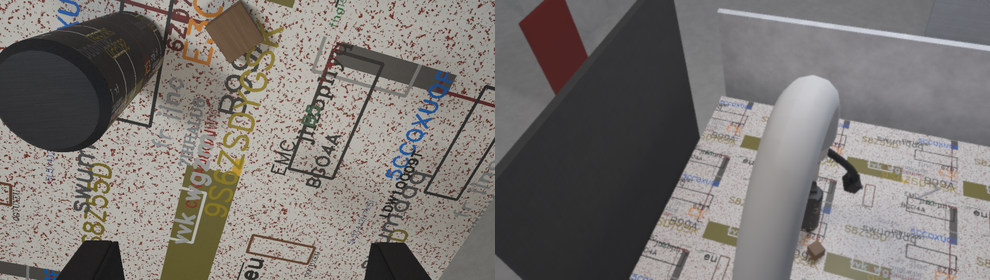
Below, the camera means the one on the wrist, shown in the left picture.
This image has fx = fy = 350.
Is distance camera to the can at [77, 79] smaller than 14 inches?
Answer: Yes
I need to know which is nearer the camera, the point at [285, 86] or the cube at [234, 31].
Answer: cube at [234, 31]
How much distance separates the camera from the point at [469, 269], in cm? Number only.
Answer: 164.7
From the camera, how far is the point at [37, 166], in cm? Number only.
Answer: 31.8
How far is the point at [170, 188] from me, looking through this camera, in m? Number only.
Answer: 0.331
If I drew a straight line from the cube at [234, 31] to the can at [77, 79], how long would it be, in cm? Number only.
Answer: 12.3
